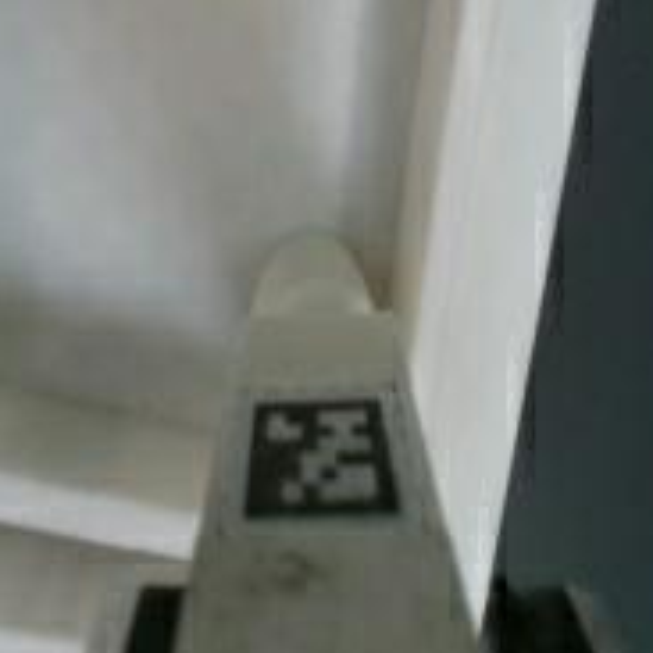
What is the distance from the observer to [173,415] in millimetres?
148

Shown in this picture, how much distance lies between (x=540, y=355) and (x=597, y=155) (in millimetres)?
34

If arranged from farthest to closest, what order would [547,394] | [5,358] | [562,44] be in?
[547,394] > [5,358] > [562,44]

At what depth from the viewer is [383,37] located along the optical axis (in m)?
0.139

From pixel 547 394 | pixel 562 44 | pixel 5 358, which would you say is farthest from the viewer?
pixel 547 394

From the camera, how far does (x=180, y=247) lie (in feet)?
0.463

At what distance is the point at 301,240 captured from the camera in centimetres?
14.1

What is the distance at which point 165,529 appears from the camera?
12.6 cm

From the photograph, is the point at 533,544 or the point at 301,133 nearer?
the point at 301,133

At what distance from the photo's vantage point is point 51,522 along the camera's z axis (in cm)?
12.2

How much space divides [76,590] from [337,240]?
0.260ft

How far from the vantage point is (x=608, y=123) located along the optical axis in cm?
15.3

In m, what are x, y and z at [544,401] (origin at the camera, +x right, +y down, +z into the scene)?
(0.063, 0.012, 0.165)

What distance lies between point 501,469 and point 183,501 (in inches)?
2.92

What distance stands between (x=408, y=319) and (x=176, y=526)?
59 mm

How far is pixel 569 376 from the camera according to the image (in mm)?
164

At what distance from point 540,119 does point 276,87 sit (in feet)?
0.199

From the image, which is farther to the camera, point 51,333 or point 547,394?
point 547,394

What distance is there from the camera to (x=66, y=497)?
0.122m

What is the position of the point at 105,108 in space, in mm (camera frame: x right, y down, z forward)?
(-53, -29, 134)

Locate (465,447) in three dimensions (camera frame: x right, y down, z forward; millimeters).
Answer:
(32, 16, 131)

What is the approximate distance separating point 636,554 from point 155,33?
164 mm
